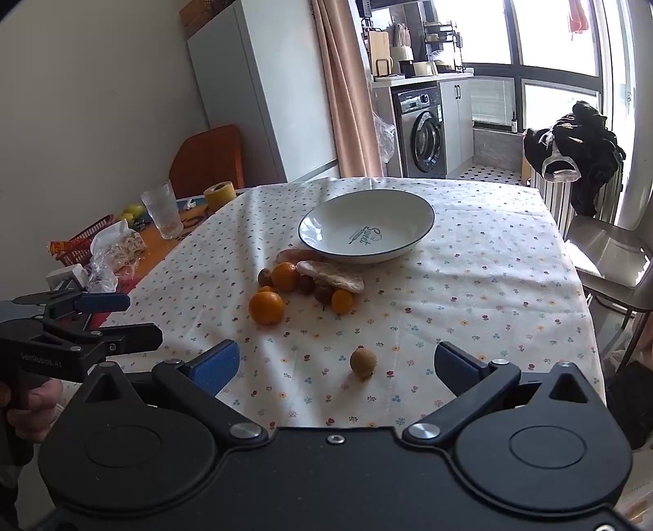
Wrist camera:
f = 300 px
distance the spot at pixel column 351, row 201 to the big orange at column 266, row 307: 26.8 cm.
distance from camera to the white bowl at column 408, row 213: 47.8 cm.
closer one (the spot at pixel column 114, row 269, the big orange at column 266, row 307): The big orange at column 266, row 307.
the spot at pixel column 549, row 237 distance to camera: 38.5 cm.
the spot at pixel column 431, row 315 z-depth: 32.5 cm.
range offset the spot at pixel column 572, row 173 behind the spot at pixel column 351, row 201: 34.4 cm.
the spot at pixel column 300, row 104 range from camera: 115.9 cm.
